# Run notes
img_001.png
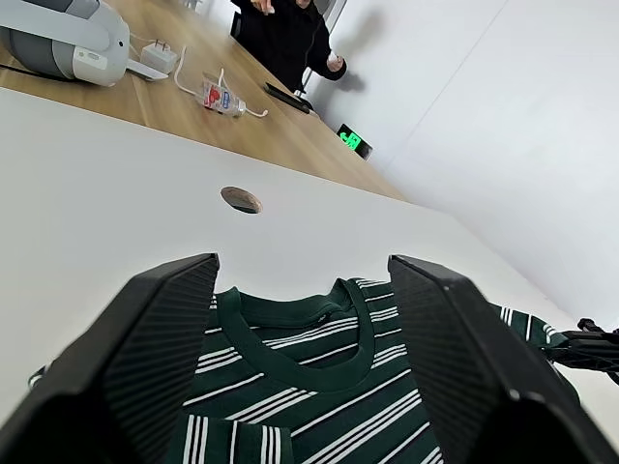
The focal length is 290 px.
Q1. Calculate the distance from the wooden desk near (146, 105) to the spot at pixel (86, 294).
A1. roughly 33.0 cm

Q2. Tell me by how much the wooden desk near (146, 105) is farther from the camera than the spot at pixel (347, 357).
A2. roughly 17.0 cm

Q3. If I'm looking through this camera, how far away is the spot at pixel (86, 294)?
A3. roughly 16.7 cm

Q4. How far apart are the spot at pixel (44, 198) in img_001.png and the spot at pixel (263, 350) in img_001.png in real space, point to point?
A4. roughly 18.2 cm

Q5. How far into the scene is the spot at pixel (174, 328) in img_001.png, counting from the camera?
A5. roughly 7.1 cm

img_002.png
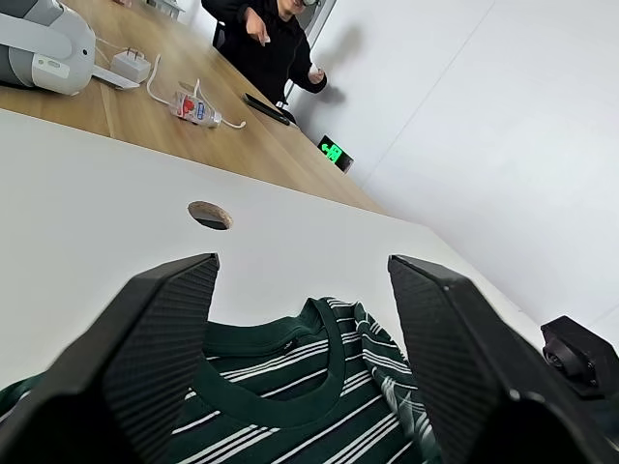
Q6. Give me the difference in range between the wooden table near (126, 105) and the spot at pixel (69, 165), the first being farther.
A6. roughly 15.9 cm

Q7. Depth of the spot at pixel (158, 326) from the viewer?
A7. roughly 6.5 cm

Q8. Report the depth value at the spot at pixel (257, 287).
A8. roughly 26.8 cm

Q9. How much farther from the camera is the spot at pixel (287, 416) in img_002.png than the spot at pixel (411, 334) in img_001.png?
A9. 9.8 cm

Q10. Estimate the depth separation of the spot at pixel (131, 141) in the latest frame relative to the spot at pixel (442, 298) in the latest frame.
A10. roughly 28.4 cm

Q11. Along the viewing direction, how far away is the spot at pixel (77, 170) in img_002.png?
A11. roughly 25.9 cm

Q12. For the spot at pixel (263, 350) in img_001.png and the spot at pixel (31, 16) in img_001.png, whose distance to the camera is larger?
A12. the spot at pixel (31, 16) in img_001.png

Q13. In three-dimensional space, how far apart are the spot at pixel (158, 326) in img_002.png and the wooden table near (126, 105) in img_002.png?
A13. roughly 47.4 cm

